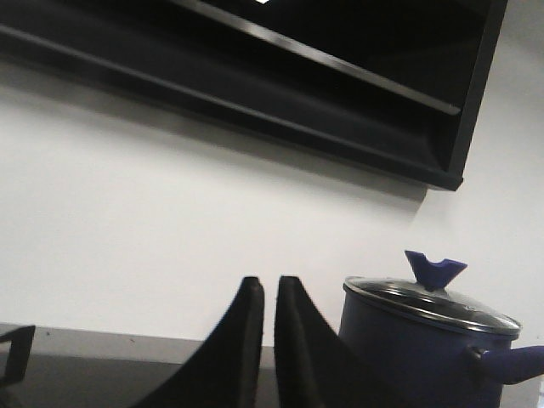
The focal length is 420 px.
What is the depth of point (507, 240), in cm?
82.6
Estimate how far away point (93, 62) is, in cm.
46.0
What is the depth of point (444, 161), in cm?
69.2
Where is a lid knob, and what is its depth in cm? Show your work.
Position in the image: (433, 275)
Endpoints: (428, 290), (435, 262)
Size in pixels = sqrt((435 - 428)^2 + (290 - 262)^2) = 29 px
True size: about 2.9 cm
Distance = focal length * true size / size in pixels = 420 * 2.9 / 29 = 42.0 cm
